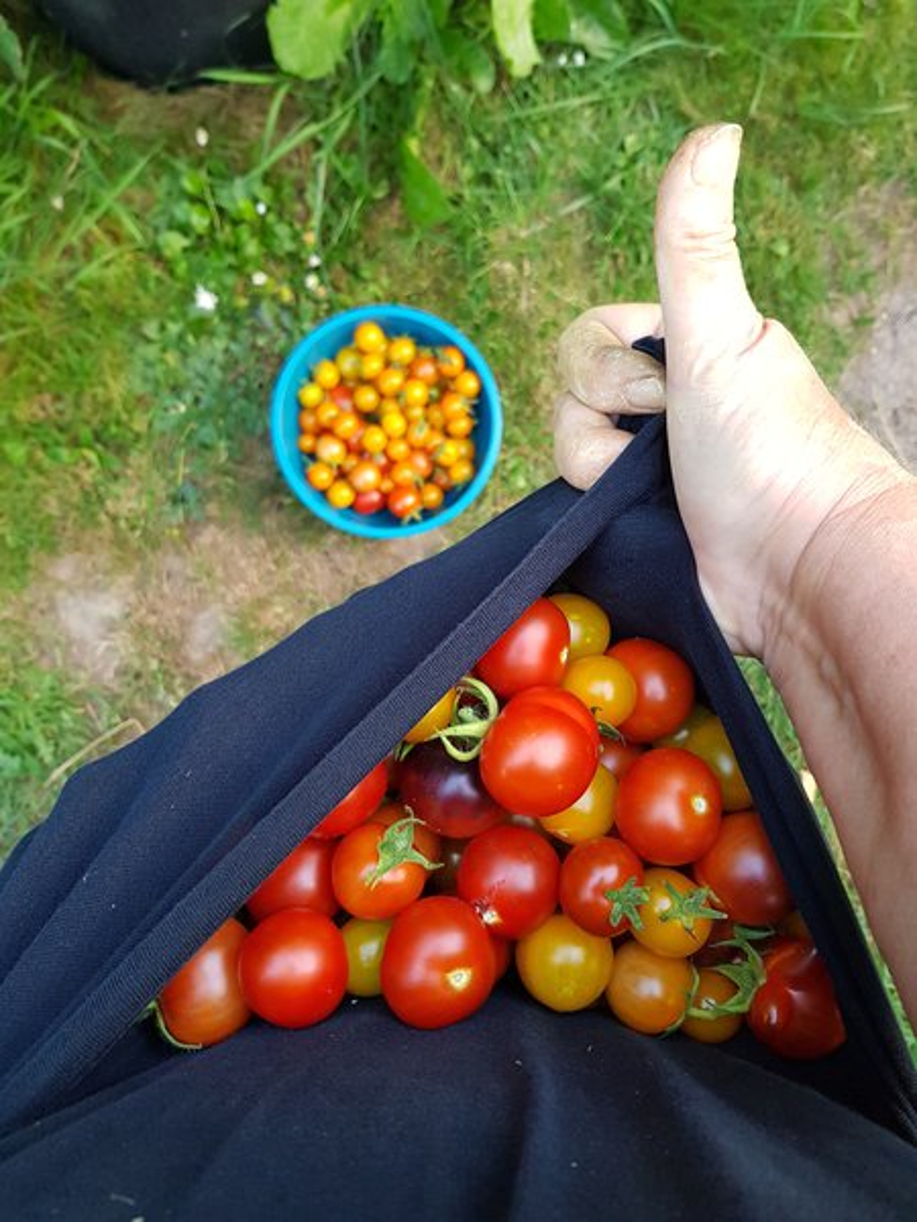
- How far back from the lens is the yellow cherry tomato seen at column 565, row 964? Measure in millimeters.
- 572 millimetres.
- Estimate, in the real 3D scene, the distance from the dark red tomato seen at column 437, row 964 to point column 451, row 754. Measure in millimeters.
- 75 millimetres.
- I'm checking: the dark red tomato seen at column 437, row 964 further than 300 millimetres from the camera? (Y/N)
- Y.
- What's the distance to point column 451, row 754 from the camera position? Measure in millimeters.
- 585 millimetres.
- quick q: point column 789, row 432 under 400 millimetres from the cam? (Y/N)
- N.
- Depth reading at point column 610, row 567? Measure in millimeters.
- 576 millimetres.
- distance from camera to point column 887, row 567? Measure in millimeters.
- 530 millimetres.
